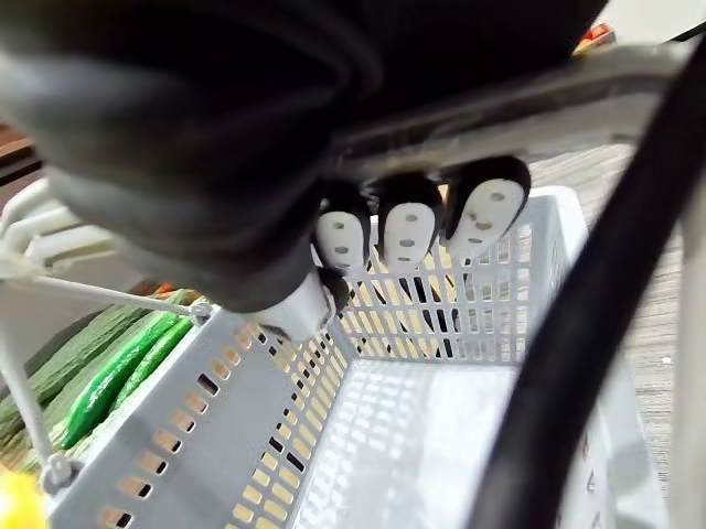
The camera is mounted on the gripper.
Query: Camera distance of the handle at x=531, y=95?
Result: 59 mm.
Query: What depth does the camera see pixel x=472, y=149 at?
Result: 67 mm.
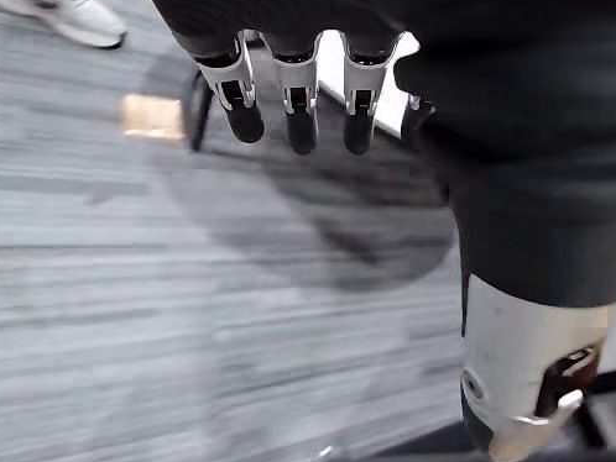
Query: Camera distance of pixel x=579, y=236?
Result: 57 mm.
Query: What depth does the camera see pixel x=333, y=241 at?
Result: 807 mm.
